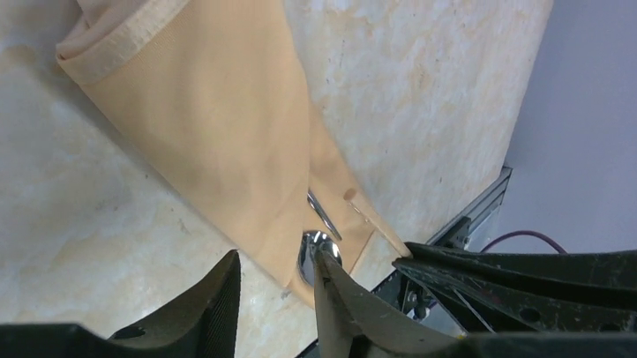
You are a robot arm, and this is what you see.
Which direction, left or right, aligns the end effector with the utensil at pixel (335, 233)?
Right, no doubt.
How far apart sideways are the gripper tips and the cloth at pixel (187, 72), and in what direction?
It comes to 3.0 cm to the left.
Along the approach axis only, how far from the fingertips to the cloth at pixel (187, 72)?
About 3.3 cm, forward only.
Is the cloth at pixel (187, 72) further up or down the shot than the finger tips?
In the shot, the cloth at pixel (187, 72) appears further up.
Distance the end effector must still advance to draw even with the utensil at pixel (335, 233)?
Something like 8.2 cm.
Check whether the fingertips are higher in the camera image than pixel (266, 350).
Yes.
